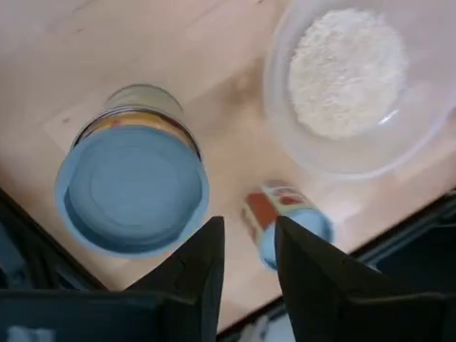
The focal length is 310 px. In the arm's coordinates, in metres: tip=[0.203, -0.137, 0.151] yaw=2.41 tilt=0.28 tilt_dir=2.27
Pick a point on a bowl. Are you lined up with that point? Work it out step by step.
Bowl: at (430, 22)
Going straight down, the gripper lands at: (179, 128)
Offset right in the picture ≈ 0.205 m
Offset up in the picture ≈ 0.080 m
Picture right, in the arm's axes = (cos(yaw), sin(yaw)) = (cos(2.41), sin(2.41)) = (-0.744, 0.668)
Picture up, in the arm's axes = (-sin(yaw), cos(yaw)) = (-0.668, -0.744)
Move = offset right · picture right + offset up · picture up = 0.205 · (-0.744, 0.668) + 0.080 · (-0.668, -0.744) = (-0.206, 0.077) m
New position = tip + move = (0.203, -0.137) + (-0.206, 0.077) = (-0.003, -0.060) m
Length of the move = √((-0.206)² + 0.077²) = 0.220 m
Lined up (within 0.02 m)? 0.220 ≥ 0.02, so no
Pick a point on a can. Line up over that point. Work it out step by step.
Can: at (276, 199)
Going straight down, the gripper lands at: (179, 128)
Offset right in the picture ≈ 0.070 m
Offset up in the picture ≈ -0.055 m
Picture right, in the arm's axes = (cos(yaw), sin(yaw)) = (cos(2.41), sin(2.41)) = (-0.744, 0.668)
Picture up, in the arm's axes = (-sin(yaw), cos(yaw)) = (-0.668, -0.744)
Move = offset right · picture right + offset up · picture up = 0.070 · (-0.744, 0.668) + (-0.055) · (-0.668, -0.744) = (-0.015, 0.088) m
New position = tip + move = (0.203, -0.137) + (-0.015, 0.088) = (0.188, -0.049) m
Length of the move = √((-0.015)² + 0.088²) = 0.089 m
Lined up already (within 0.02 m)? 0.089 ≥ 0.02, so no
